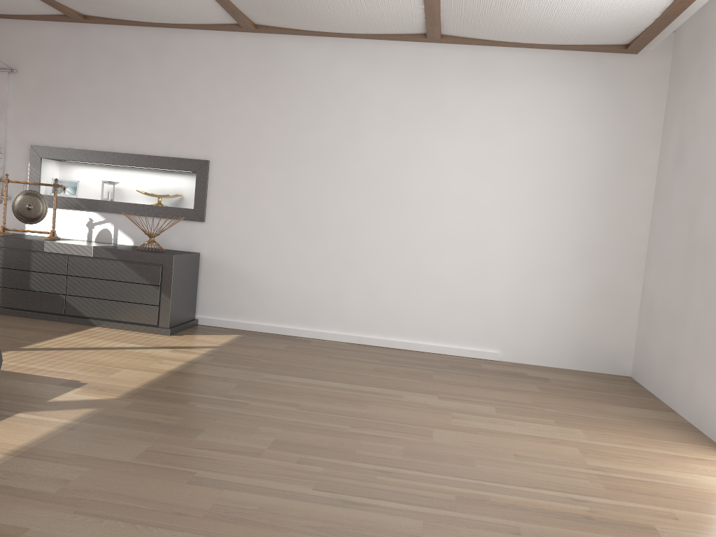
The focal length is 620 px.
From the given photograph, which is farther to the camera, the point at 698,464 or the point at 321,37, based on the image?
the point at 321,37

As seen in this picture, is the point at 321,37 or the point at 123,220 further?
the point at 123,220

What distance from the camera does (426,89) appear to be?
191 inches

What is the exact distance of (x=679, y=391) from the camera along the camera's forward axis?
12.5 feet

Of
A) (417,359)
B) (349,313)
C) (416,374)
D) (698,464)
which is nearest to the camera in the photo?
(698,464)

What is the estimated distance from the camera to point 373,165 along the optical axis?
494 cm

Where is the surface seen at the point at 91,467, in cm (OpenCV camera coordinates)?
(-97, 72, 225)

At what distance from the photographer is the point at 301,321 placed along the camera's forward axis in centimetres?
510

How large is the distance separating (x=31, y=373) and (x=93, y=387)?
1.42 feet

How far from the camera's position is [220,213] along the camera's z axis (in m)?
5.14

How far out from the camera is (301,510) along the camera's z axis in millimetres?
2070

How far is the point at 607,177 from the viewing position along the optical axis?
470 centimetres

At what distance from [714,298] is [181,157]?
400 centimetres

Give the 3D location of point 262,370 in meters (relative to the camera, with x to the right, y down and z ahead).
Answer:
(-0.60, 0.64, 3.87)

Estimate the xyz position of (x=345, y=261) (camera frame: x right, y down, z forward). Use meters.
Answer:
(-0.10, -0.06, 5.02)

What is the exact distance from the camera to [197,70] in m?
5.09

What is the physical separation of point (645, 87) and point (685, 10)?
1007 mm

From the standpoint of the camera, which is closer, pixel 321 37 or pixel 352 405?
pixel 352 405

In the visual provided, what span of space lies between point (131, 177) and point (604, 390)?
166 inches

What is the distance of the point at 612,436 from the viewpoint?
3210mm

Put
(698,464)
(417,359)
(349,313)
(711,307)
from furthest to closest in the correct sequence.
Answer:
1. (349,313)
2. (417,359)
3. (711,307)
4. (698,464)

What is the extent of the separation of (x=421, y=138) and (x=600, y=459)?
2.84 m

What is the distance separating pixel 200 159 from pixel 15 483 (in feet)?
11.4
